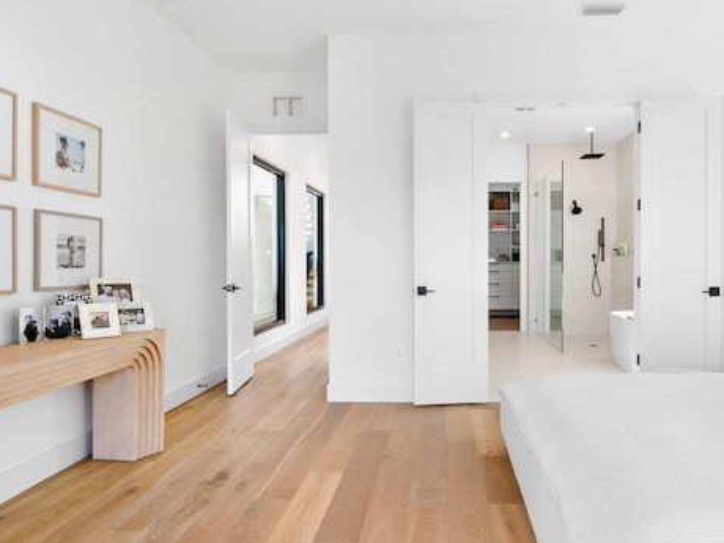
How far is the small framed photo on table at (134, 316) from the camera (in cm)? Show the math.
Edge pixels: (118, 316), (153, 316)
True size ≈ 20.0 cm
Size in the image = 153 - 118 = 35 px
Focal length ≈ 500 px
Distance from the camera = focal length * true size / size in the image = 500 * 20.0 / 35 = 285.7 cm
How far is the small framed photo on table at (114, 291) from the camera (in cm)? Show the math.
Edge pixels: (89, 290), (138, 291)
True size ≈ 28.4 cm
Size in the image = sqrt((138 - 89)^2 + (291 - 290)^2) = 49 px
Distance from the camera = focal length * true size / size in the image = 500 * 28.4 / 49 = 289.8 cm
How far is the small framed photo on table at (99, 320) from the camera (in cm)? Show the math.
Edge pixels: (79, 320), (119, 320)
True size ≈ 21.3 cm
Size in the image = 119 - 79 = 40 px
Distance from the camera = focal length * true size / size in the image = 500 * 21.3 / 40 = 266.2 cm
